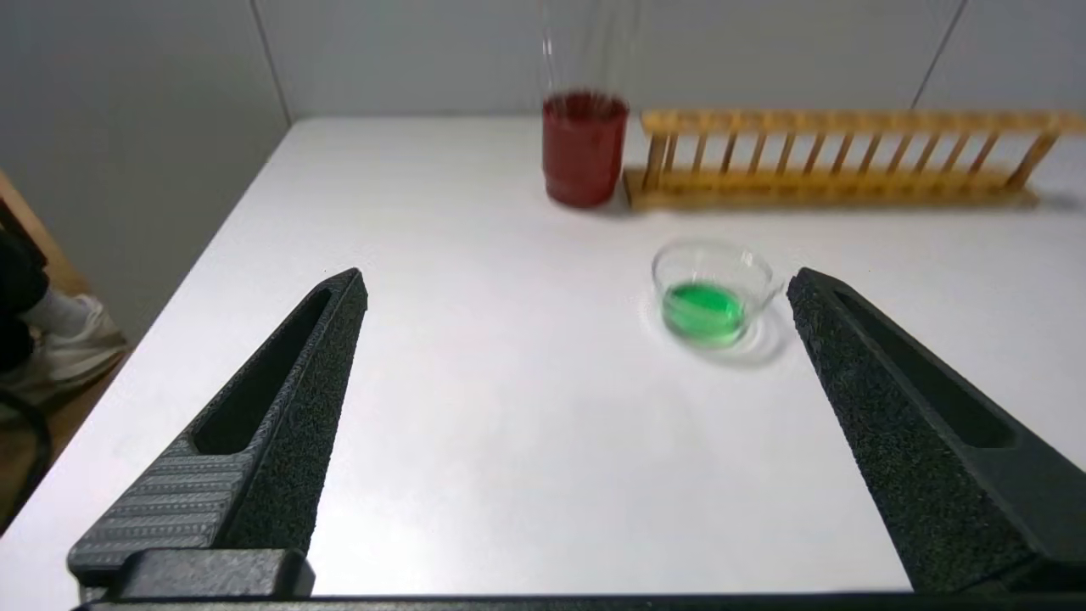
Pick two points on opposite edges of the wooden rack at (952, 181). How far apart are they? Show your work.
True size ≈ 37.1 cm
Edges: (648, 160), (1044, 155)
Size in pixels = √((1044 − 648)² + (160 − 155)²) = 396 px
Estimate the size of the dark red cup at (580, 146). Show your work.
True size ≈ 10.9 cm
Edges: (572, 205), (588, 92)
Size in pixels = √((588 − 572)² + (205 − 92)²) = 114 px
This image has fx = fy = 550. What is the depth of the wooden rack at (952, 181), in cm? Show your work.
Distance = focal length × true size ÷ size in pixels = 550 × 37.1 ÷ 396 = 51.5 cm
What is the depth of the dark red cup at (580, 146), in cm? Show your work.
Distance = focal length × true size ÷ size in pixels = 550 × 10.9 ÷ 114 = 52.6 cm
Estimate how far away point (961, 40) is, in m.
0.637
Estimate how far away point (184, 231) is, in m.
0.855
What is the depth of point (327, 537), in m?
0.292
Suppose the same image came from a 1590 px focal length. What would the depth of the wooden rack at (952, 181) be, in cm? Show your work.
Distance = focal length × true size ÷ size in pixels = 1590 × 37.1 ÷ 396 = 149.0 cm
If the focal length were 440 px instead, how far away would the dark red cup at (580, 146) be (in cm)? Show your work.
Distance = focal length × true size ÷ size in pixels = 440 × 10.9 ÷ 114 = 42.1 cm
